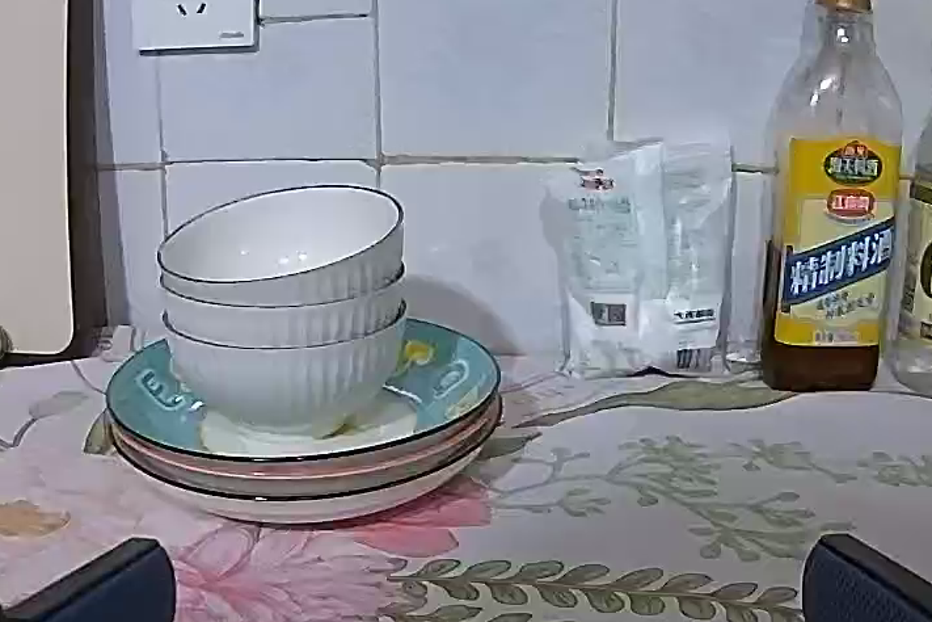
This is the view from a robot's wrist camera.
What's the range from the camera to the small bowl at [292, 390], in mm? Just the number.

435

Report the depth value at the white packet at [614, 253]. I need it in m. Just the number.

0.594

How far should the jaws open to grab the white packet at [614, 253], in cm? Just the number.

6.3

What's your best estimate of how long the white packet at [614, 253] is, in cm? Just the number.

13.8

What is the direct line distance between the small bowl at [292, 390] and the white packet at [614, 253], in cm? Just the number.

24.0

